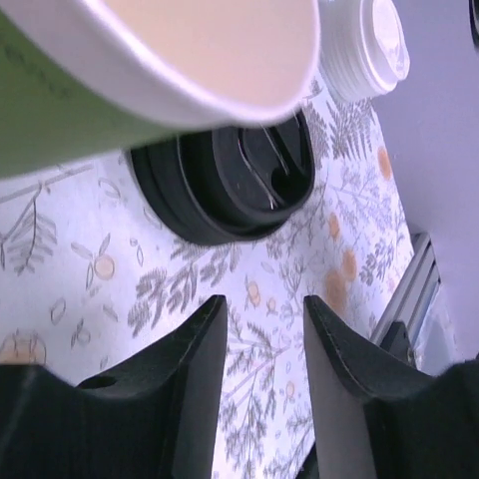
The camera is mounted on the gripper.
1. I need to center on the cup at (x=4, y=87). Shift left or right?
In this image, the cup at (x=4, y=87) sits on the gripper's left.
